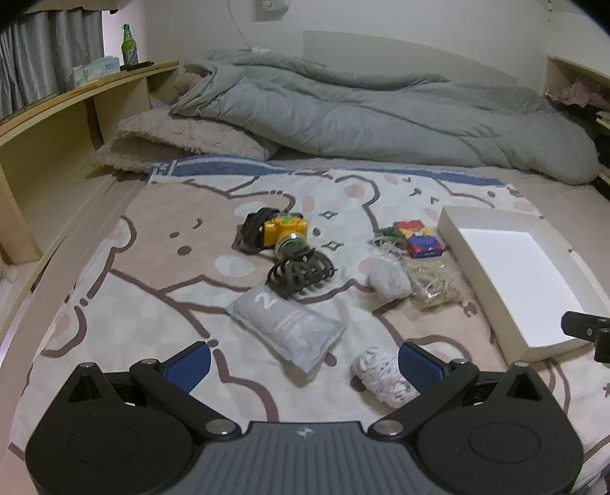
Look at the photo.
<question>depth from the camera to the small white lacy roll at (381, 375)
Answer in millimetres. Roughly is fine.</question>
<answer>256</answer>
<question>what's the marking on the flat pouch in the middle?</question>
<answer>It has a pale number 2 printed near one end.</answer>
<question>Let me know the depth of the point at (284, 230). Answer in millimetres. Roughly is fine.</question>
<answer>440</answer>
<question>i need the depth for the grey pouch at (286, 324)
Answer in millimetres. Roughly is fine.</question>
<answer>316</answer>
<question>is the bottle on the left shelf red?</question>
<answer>No, it's green.</answer>
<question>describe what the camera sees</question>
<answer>A black gripper faces a bed with a patterned sheet, a handful of small items and a white tray on it, and a rumpled grey duvet at the back.</answer>
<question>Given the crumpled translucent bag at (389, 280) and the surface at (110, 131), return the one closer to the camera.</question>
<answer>crumpled translucent bag at (389, 280)</answer>
